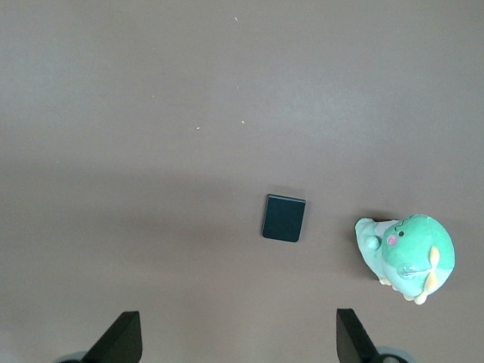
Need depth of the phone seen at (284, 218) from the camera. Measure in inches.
approximately 24.9 inches
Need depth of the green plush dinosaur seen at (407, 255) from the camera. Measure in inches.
approximately 18.9 inches
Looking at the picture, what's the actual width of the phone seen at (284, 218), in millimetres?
approximately 73 millimetres
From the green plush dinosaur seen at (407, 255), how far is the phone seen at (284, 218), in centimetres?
approximately 23.0 centimetres
